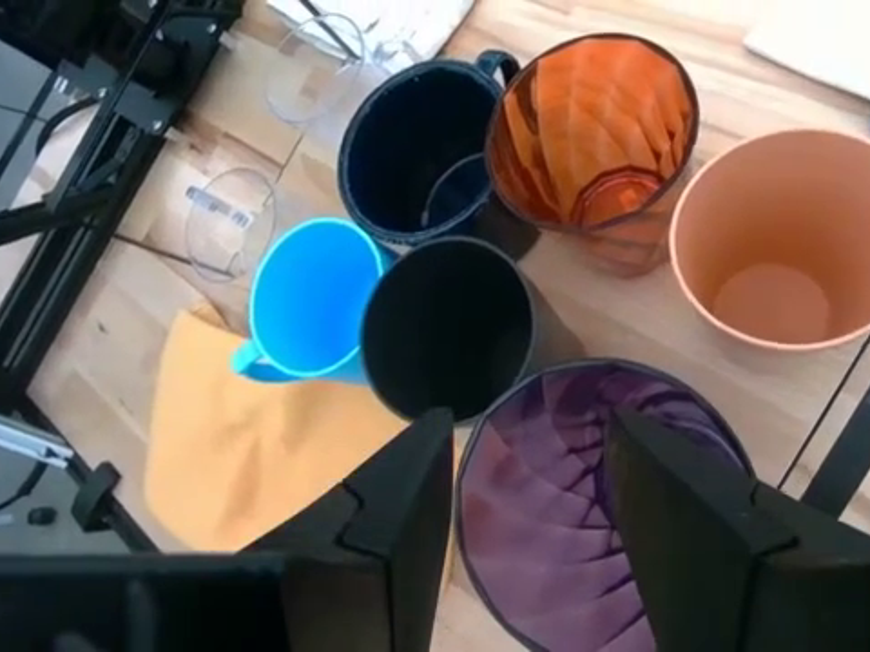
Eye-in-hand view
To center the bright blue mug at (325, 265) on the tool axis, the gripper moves 10 cm to the left and 3 cm down.
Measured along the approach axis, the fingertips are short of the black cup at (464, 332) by 19 cm.
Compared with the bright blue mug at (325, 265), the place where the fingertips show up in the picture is lower.
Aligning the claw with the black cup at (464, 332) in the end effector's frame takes 2 cm to the left and 5 cm down.
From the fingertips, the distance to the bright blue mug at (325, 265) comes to 27 cm.
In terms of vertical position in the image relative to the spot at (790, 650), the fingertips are further up.
